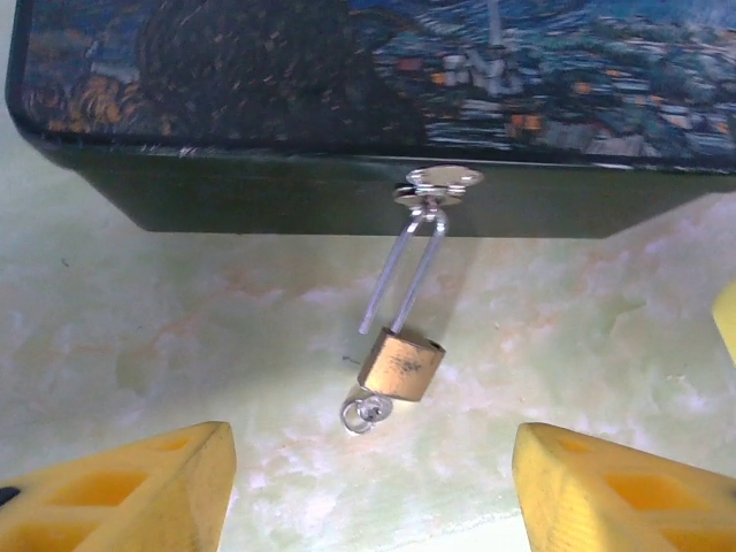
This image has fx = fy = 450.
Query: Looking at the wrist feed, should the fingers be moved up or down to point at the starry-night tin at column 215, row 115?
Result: Up.
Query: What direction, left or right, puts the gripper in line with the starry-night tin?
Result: Left.
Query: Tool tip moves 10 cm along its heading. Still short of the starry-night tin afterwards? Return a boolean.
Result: False
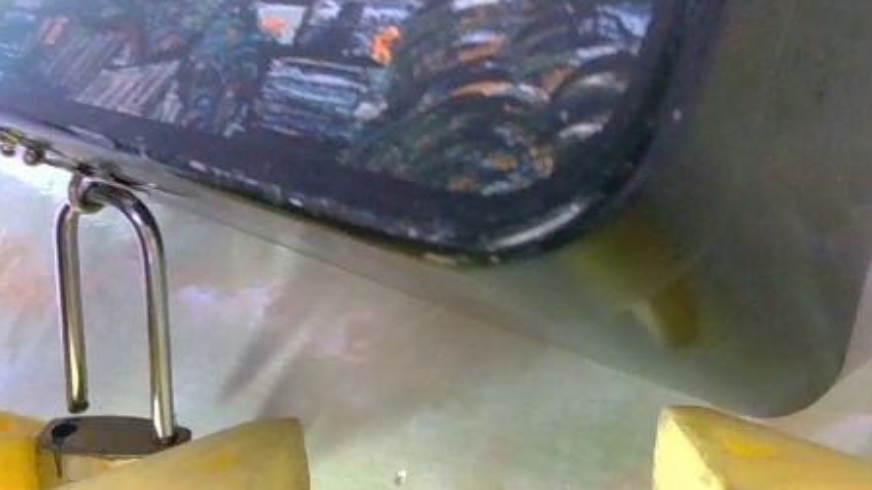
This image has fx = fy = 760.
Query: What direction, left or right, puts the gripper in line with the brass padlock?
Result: Left.
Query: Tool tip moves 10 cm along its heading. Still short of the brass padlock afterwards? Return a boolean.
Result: False
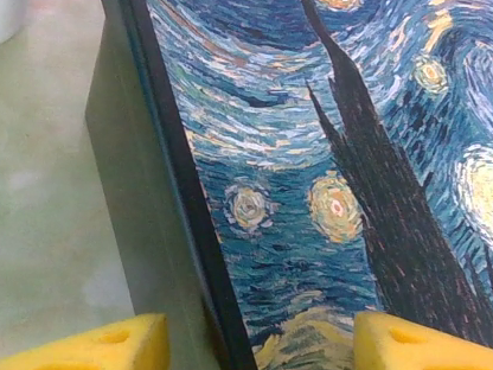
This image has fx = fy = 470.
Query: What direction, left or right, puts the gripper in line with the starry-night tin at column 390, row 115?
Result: Right.
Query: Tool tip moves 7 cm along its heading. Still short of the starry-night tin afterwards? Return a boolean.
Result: False
